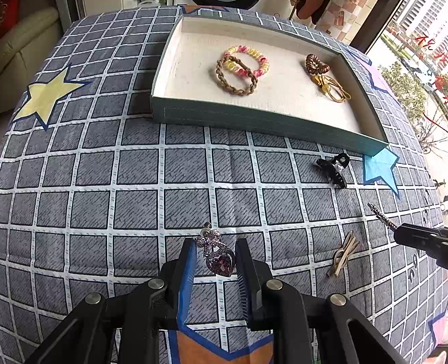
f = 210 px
Q: How far from pixel column 177, row 262 is the purple heart earring at pixel column 219, row 257 (mm)?
A: 37 millimetres
Q: How far from pixel column 134, row 51 is pixel column 158, row 62 (mm)?
A: 52 millimetres
Q: How far from pixel column 345, row 131 is pixel column 261, row 281 (mm)?
A: 190 millimetres
Q: How far from pixel column 107, row 65 is pixel column 360, row 278 (mm)?
A: 400 millimetres
Q: How far does the purple heart earring at pixel column 219, row 257 lie from the point of view of this shot (mm)?
A: 124 millimetres
Q: Judging by depth only, is pixel column 360, row 278 nearer to the viewer than pixel column 177, row 262?
A: no
Q: depth of pixel column 158, row 62
Use mm.
A: 234 millimetres
Q: Camera-to-pixel column 134, row 51 range (mm)?
A: 239 millimetres
